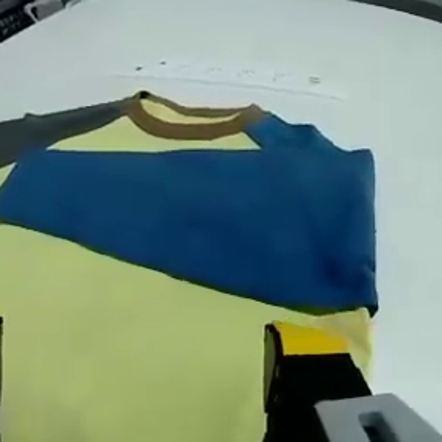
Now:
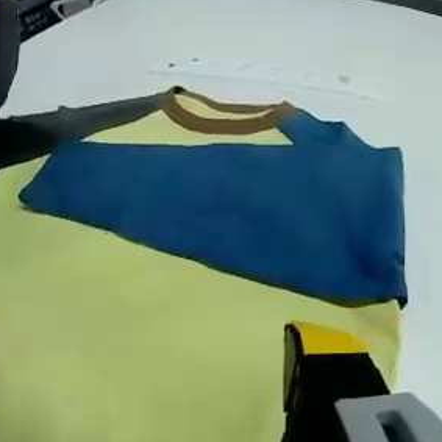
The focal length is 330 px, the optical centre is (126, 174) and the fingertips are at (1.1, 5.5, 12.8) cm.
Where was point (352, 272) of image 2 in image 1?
[320, 280]
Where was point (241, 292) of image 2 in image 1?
[207, 302]
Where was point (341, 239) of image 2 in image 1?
[309, 246]
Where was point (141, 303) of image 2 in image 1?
[106, 314]
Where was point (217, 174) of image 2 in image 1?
[182, 181]
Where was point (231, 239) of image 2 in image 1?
[197, 248]
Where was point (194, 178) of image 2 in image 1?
[159, 186]
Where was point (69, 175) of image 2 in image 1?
[35, 184]
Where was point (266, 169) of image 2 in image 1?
[232, 175]
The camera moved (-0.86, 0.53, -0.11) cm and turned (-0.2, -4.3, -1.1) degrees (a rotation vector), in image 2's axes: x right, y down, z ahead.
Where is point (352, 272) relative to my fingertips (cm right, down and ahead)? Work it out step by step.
Same point in image 1: (320, 280)
Lens distortion: too large to triangulate
Depth by eye ≈ 15.2 cm
Right of the camera ≈ 13.0 cm
Down from the camera ≈ 5.7 cm
Offset = (right, down, depth) - fingertips = (13.0, 5.7, 15.2) - (1.1, 5.5, 12.8) = (11.9, 0.2, 2.4) cm
Between the fingers? no
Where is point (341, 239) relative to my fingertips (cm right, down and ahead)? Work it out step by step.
Same point in image 1: (309, 246)
Lens distortion: too large to triangulate
Depth by eye ≈ 16.9 cm
Right of the camera ≈ 13.2 cm
Down from the camera ≈ 4.0 cm
Offset = (right, down, depth) - fingertips = (13.2, 4.0, 16.9) - (1.1, 5.5, 12.8) = (12.1, -1.5, 4.1) cm
Between the fingers? no
